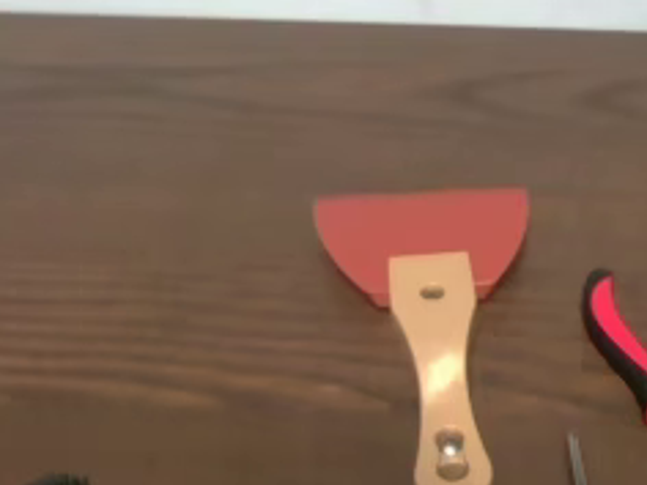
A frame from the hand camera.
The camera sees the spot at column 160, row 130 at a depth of 20.5 inches.
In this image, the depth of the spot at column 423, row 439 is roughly 11.8 inches.
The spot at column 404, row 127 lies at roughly 19.7 inches from the camera.
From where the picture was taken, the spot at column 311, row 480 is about 12.3 inches away.
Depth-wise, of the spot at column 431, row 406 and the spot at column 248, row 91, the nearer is the spot at column 431, row 406.
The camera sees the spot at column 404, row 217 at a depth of 16.0 inches.
